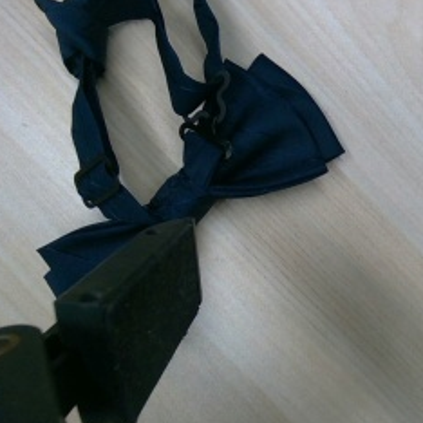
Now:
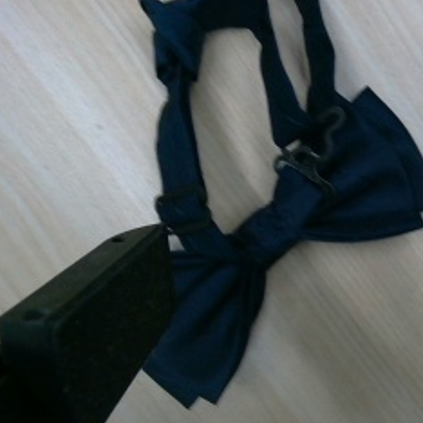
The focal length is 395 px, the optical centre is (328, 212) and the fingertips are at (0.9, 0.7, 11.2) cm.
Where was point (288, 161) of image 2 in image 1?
[190, 128]
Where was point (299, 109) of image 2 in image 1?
[189, 79]
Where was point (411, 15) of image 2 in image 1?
out of view
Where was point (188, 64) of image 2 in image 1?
[90, 54]
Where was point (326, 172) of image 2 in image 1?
[231, 134]
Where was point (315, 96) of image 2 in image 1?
[209, 67]
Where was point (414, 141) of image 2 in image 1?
[313, 97]
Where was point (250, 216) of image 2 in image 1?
[165, 182]
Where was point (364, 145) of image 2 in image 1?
[260, 104]
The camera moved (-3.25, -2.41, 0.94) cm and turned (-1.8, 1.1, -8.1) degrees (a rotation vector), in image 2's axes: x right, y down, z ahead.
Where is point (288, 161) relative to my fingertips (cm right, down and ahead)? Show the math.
Match in image 1: (190, 128)
Lens distortion: small
With the camera's turn undone = (190, 128) rotated by (1.8, -1.1, 8.1) degrees = (195, 95)
Parallax in x = 195 − 288 = -93 px
Pixels from centre = 195 − 328 = -133 px
Depth = (focal length × move right − pixels from centre × move ahead) ÷ parallax = (395 × (-3.25) − (-133) × 0.94) ÷ (-93) = (-1283.75 − (-125.02)) ÷ (-93) = -1158.73 ÷ (-93) = 12.5 cm
Right of the camera = (x − centre x) × depth ÷ focal length = (288 − 328) × 12.5 ÷ 395 = -1.3 cm
Down from the camera = (y − centre y) × depth ÷ focal length = (161 − 212) × 12.5 ÷ 395 = -1.6 cm
Offset = (right, down, depth) − fingertips = (-1.3, -1.6, 12.5) − (0.9, 0.7, 11.2) = (-2.2, -2.3, 1.3) cm
Between the fingers? no
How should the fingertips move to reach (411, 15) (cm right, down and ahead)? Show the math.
Match in image 1: out of view, so can't triangulate
Depth ≈ 14.1 cm
Right of the camera = (x − centre x) × depth ÷ focal length = (411 − 328) × 14.1 ÷ 395 = 3.0 cm
Down from the camera = (y − centre y) × depth ÷ focal length = (15 − 212) × 14.1 ÷ 395 = -7.0 cm
Offset = (right, down, depth) − fingertips = (3.0, -7.0, 14.1) − (0.9, 0.7, 11.2) = (2.1, -7.7, 2.9) cm
Between the fingers? no
